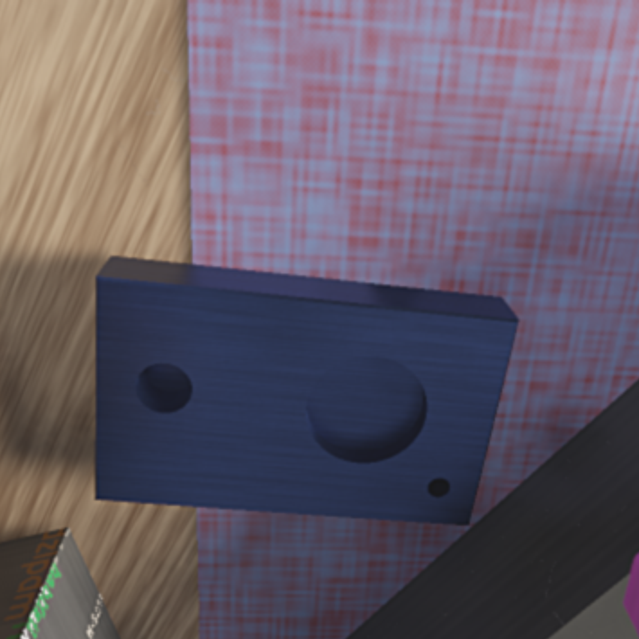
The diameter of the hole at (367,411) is 1 inch.
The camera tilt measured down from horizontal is 68 deg.
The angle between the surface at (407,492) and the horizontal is 0 deg.
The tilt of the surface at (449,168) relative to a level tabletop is 0 deg.
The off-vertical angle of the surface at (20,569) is 0 deg.
